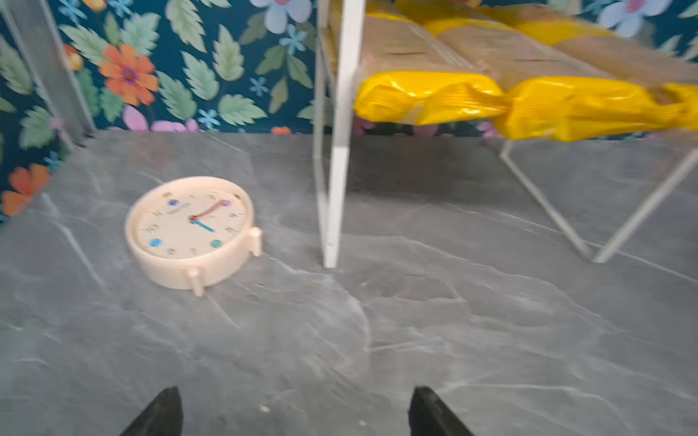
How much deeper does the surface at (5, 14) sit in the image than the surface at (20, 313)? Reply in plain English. 12.9 centimeters farther.
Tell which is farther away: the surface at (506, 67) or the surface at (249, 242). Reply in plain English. The surface at (249, 242) is more distant.
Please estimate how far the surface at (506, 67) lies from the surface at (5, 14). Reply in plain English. Estimated: 60.1 centimeters.
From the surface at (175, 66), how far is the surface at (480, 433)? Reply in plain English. 56.3 centimeters or so.
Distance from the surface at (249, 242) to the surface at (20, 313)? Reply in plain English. They're about 20.8 centimeters apart.
